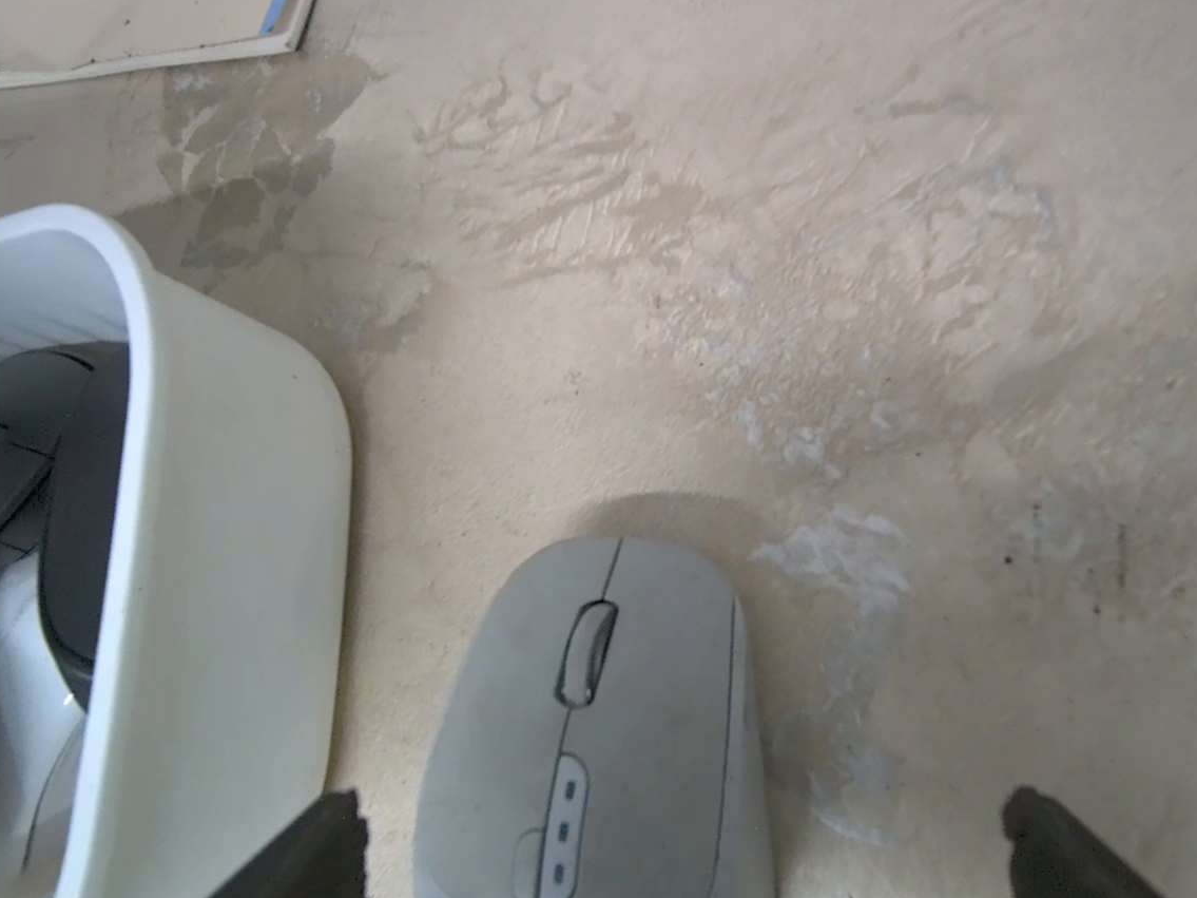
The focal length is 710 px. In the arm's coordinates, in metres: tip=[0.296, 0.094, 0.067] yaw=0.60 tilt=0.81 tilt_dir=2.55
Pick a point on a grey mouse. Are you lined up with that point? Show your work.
Grey mouse: at (602, 777)
Spot straight below the gripper: (757, 797)
Offset right in the image ≈ -0.024 m
Offset up in the image ≈ 0.003 m
Image right, in the arm's axes = (cos(yaw), sin(yaw)) = (cos(0.60), sin(0.60)) = (0.825, 0.565)
Image up, in the arm's axes = (-sin(yaw), cos(yaw)) = (-0.565, 0.825)
Move = offset right * image right + offset up * image up = -0.024 * (0.825, 0.565) + 0.003 * (-0.565, 0.825) = (-0.021, -0.011) m
Goal = tip + move = (0.296, 0.094) + (-0.021, -0.011) = (0.275, 0.083) m
Distance to move = sqrt((-0.021)^2 + (-0.011)^2) = 0.024 m
Lined up (within 0.02 m)? 0.024 >= 0.02, so no
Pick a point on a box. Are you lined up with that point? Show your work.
Box: at (230, 493)
Spot straight below the gripper: (757, 797)
Offset right in the image ≈ -0.105 m
Offset up in the image ≈ 0.051 m
Image right, in the arm's axes = (cos(yaw), sin(yaw)) = (cos(0.60), sin(0.60)) = (0.825, 0.565)
Image up, in the arm's axes = (-sin(yaw), cos(yaw)) = (-0.565, 0.825)
Move = offset right * image right + offset up * image up = -0.105 * (0.825, 0.565) + 0.051 * (-0.565, 0.825) = (-0.115, -0.017) m
Goal = tip + move = (0.296, 0.094) + (-0.115, -0.017) = (0.181, 0.077) m
Distance to move = sqrt((-0.115)^2 + (-0.017)^2) = 0.116 m
Lined up (within 0.02 m)? 0.116 >= 0.02, so no
